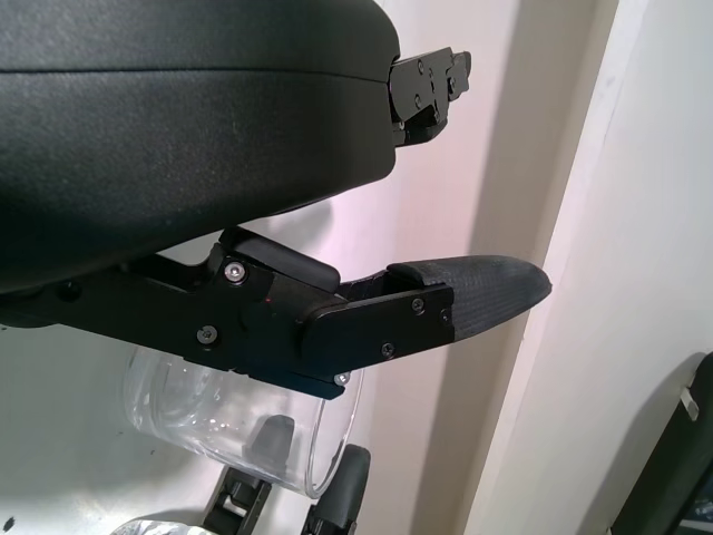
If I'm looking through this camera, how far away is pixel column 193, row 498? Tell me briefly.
Around 22.1 cm.
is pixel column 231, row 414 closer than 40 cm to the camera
yes
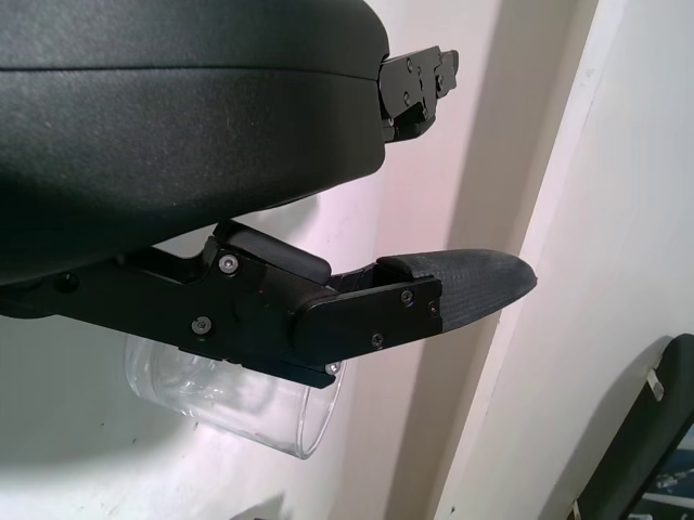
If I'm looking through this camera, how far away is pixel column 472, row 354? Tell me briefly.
Around 66.9 cm.
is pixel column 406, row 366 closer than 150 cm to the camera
yes
